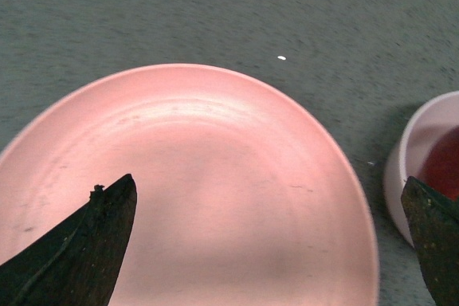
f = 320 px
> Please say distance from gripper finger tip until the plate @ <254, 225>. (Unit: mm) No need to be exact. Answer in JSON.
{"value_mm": 106}
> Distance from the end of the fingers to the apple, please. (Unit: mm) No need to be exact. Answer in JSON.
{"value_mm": 130}
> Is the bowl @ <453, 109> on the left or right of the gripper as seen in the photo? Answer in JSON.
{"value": "right"}
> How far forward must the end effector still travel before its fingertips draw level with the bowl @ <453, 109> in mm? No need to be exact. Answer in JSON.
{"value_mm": 115}
